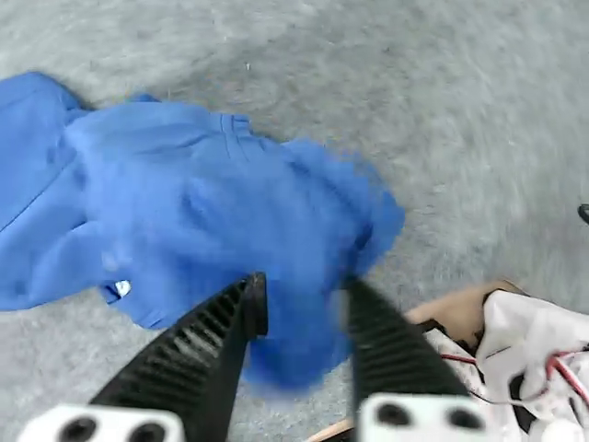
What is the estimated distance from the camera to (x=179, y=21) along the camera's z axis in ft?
0.879

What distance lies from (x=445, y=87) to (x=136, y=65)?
0.665 feet

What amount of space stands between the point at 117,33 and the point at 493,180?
0.872ft

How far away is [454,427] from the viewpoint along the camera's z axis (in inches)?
2.82

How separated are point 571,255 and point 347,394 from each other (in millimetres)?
186

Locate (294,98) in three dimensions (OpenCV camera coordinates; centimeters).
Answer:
(0.7, -7.7, 27.5)

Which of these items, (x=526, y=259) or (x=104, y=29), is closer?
(x=104, y=29)

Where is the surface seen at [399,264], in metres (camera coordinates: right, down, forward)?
(0.079, 0.033, 0.288)

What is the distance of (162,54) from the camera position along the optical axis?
268mm

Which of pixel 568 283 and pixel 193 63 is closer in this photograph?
pixel 193 63

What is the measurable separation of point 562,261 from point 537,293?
2.9 centimetres

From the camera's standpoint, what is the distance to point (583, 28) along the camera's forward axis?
0.284 meters

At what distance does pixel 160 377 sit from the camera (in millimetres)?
87

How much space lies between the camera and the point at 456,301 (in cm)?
28.9

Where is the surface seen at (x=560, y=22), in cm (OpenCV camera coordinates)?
(18.8, -13.2, 28.3)

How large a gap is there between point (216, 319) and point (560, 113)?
0.291 metres

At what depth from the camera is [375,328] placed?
0.102 meters

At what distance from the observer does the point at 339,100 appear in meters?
0.278

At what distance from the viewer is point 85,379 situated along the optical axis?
0.278 meters

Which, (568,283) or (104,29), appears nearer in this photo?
(104,29)

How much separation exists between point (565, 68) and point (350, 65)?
14.9 centimetres
